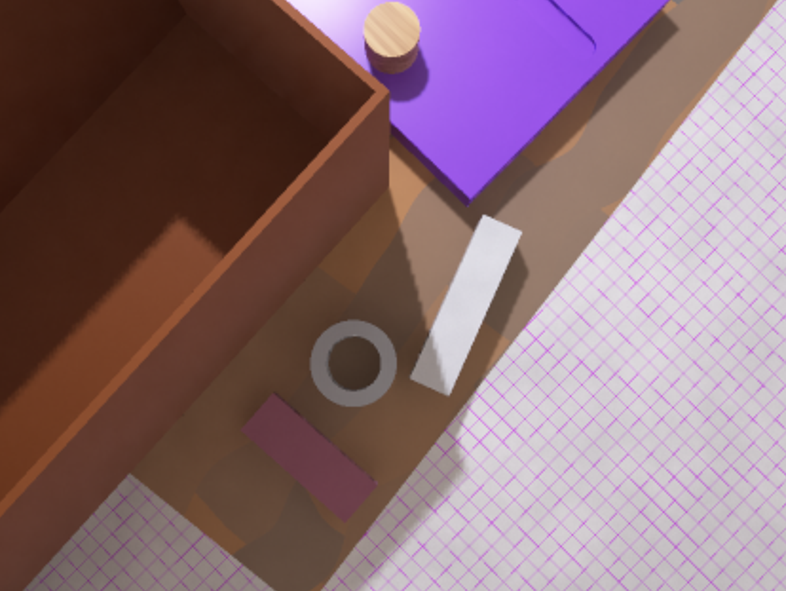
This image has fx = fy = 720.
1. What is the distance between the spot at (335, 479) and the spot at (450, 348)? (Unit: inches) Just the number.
4.1
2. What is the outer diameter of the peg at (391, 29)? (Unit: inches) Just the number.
1.3
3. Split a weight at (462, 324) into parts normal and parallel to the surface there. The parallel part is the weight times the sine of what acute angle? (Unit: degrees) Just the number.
0
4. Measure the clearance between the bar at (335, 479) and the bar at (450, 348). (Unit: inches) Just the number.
2.3
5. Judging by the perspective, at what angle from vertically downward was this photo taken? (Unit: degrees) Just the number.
5
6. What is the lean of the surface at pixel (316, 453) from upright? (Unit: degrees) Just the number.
90
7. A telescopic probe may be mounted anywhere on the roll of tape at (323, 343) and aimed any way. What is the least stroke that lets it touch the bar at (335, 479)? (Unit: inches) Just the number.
0.8
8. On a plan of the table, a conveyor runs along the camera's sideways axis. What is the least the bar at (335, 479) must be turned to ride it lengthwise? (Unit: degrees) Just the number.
41
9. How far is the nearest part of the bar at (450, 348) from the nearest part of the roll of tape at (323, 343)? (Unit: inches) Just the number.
0.3
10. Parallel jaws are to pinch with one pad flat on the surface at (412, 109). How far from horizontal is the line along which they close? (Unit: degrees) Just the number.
90
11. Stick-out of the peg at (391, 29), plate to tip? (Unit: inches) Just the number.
1.0
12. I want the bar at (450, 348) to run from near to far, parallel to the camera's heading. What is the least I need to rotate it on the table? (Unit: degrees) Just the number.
20
